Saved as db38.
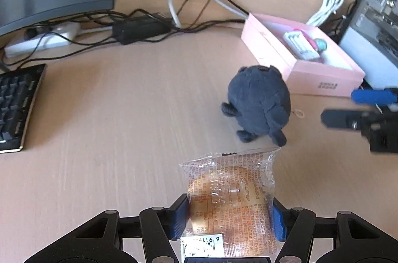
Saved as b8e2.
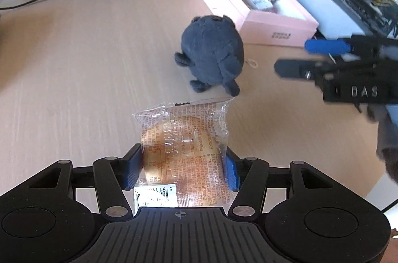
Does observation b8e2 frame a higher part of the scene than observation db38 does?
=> no
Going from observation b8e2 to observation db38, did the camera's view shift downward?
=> no
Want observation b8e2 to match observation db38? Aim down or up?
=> up
